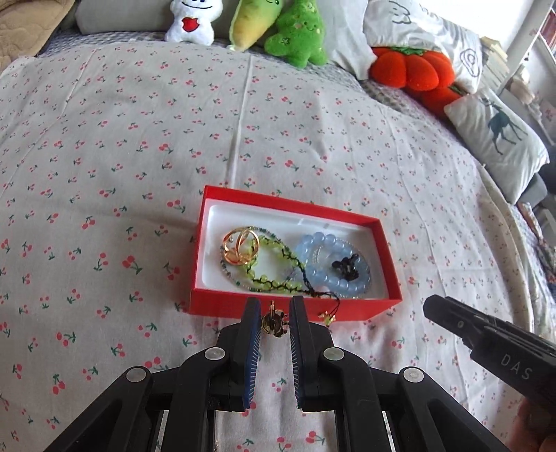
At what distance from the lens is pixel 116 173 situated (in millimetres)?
236

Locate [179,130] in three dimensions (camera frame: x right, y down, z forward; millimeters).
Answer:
(-128, -134, 297)

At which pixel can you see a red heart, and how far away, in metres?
(191,21), 0.402 metres

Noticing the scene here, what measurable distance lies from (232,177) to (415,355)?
289mm

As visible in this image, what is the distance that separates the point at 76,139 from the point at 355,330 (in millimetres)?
404

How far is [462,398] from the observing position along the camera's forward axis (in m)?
0.207

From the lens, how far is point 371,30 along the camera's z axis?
0.643 metres

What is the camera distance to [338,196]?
1.055 feet

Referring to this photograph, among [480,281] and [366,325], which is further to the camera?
[480,281]

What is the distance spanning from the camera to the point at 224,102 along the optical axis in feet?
1.146

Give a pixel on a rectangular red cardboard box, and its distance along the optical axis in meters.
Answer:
[347,216], 0.247 meters

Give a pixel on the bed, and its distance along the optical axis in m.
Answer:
[138,146], 0.262 m

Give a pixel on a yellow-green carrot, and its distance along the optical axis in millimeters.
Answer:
[250,21], 430 millimeters

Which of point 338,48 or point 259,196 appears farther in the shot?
point 338,48

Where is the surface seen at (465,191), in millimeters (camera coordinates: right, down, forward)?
(434, -98, 471)

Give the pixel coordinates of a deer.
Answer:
[499,121]

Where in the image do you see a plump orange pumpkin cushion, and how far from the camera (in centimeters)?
(410,70), 61.6 centimeters

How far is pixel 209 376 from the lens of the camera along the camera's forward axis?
0.220ft

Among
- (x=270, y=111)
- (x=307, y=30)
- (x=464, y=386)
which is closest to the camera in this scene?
(x=464, y=386)

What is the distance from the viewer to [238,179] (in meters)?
0.285

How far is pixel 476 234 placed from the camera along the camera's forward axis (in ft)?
1.335

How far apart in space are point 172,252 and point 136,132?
17.7 cm

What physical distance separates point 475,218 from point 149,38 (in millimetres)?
881
